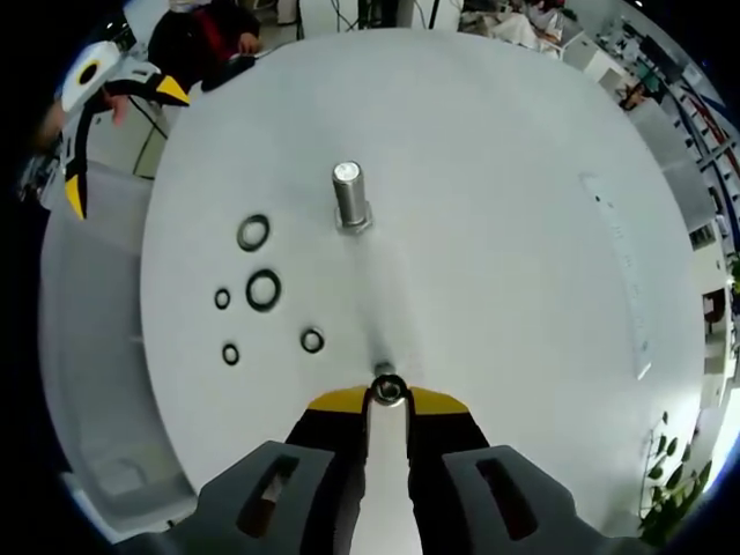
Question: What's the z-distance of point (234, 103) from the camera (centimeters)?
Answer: Around 23.9 centimetres

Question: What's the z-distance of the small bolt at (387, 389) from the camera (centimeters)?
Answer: Around 12.4 centimetres

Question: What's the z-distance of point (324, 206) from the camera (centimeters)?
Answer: Around 20.1 centimetres

